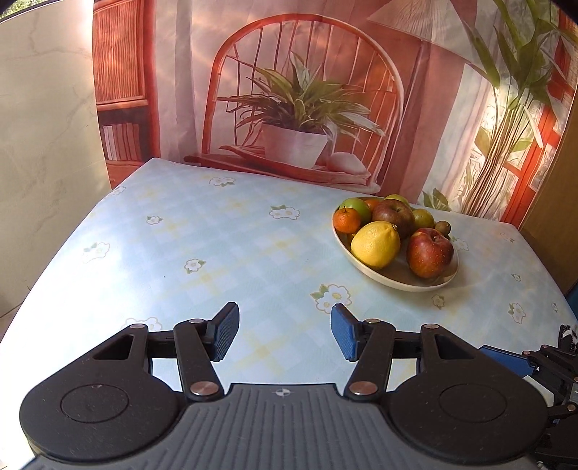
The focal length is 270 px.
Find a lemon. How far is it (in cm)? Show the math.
Location: (376, 243)
Edge pixels: (362, 262), (392, 224)
Apparent size = √((392 − 362)² + (262 − 224)²) = 48 px
True size ≈ 5.5 cm
Depth = focal length × true size ÷ apparent size = 270 × 5.5 ÷ 48 = 30.9 cm
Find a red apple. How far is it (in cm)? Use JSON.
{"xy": [430, 252], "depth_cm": 28.6}
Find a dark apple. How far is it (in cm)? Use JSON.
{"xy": [392, 211], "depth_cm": 33.0}
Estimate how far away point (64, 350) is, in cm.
18.9
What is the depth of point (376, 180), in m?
0.58
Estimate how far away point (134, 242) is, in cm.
31.8
